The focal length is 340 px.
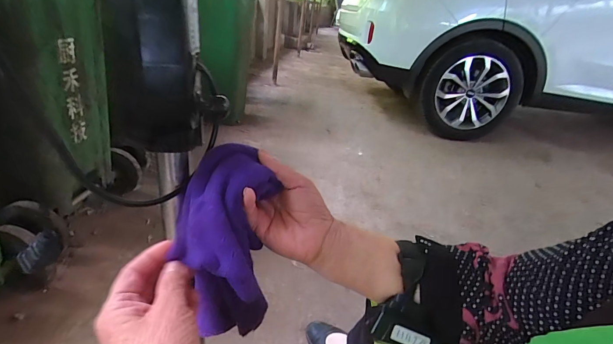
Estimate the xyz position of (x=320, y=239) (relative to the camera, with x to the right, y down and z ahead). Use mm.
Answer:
(14, 67, 340)

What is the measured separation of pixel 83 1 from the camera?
3.035ft

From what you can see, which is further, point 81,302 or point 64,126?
point 64,126

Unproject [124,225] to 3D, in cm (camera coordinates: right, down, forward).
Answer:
(-69.1, 20.4, 130.9)

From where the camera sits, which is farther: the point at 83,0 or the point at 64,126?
the point at 64,126

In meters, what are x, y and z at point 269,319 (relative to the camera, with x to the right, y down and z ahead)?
(-0.104, 0.412, 0.955)

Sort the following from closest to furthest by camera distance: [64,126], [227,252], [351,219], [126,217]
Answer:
[227,252] → [64,126] → [126,217] → [351,219]

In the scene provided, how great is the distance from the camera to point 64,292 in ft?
3.248

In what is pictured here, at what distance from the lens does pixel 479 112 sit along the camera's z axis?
252.2 centimetres

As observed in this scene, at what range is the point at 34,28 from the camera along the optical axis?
902mm

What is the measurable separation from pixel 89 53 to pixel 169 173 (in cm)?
96.4

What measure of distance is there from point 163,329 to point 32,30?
1.017 meters

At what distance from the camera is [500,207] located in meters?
1.857

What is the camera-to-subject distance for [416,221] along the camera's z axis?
163.9 cm

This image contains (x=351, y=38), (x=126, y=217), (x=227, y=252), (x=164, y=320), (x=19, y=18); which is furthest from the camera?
(x=351, y=38)

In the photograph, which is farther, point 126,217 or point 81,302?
point 126,217

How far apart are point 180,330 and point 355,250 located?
18.2 centimetres

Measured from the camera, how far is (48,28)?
0.936 metres

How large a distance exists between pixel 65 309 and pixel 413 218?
54.36 inches

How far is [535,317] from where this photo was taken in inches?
11.57

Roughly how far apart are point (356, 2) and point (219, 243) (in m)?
2.541

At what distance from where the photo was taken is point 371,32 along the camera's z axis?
2136 millimetres
